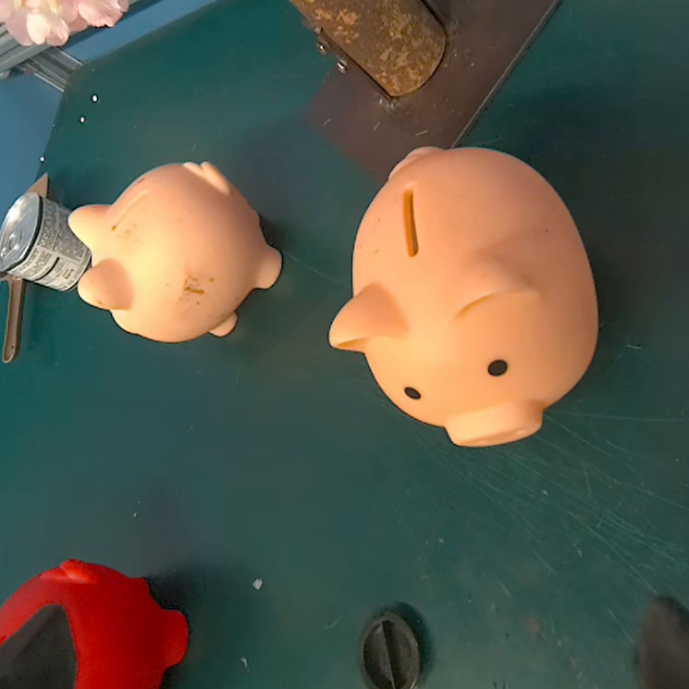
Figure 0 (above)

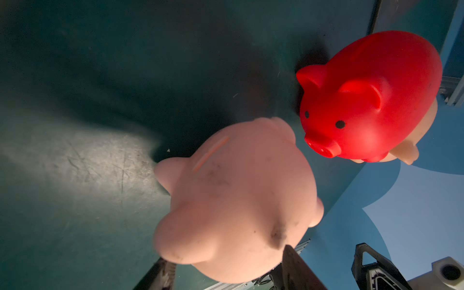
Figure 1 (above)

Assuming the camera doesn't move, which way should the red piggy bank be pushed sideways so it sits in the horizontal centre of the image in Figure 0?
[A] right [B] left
A
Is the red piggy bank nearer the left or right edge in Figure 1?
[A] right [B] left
A
